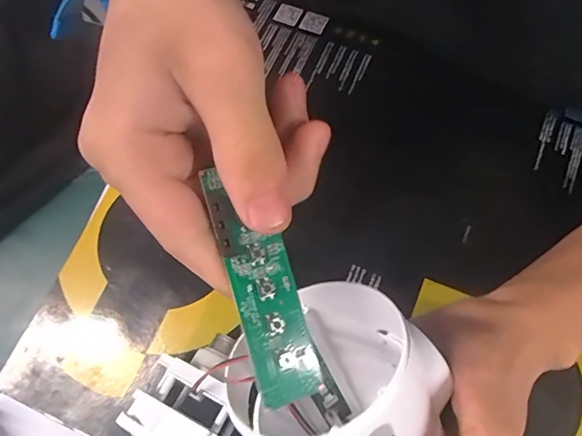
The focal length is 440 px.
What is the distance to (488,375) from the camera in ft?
0.587

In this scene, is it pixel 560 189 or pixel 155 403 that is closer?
pixel 155 403

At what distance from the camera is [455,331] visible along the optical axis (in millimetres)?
211

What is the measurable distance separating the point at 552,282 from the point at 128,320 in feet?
0.830

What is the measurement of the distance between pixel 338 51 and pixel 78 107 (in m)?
0.196

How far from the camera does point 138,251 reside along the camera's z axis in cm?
29.4

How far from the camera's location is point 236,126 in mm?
132

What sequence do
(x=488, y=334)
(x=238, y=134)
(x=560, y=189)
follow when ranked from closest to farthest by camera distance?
(x=238, y=134) → (x=488, y=334) → (x=560, y=189)

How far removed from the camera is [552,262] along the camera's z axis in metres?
0.256

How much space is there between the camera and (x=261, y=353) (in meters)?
0.143

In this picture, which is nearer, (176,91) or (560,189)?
(176,91)

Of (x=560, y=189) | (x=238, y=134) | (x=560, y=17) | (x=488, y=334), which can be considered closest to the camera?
(x=238, y=134)

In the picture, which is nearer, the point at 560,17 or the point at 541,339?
the point at 541,339

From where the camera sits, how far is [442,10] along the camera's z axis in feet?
0.985

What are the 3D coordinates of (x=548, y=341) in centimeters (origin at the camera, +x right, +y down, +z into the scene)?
(13.4, 6.4, 23.0)

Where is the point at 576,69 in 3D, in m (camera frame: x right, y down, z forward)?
(0.179, -0.093, 0.276)

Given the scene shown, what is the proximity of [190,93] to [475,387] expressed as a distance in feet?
0.505

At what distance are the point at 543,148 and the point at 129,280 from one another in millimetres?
301

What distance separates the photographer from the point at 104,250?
29.5 centimetres

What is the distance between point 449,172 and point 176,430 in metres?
0.244

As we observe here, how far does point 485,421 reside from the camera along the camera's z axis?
0.538 feet

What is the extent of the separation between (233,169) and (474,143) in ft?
0.791

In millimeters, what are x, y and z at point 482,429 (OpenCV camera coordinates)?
(70, 78, 162)
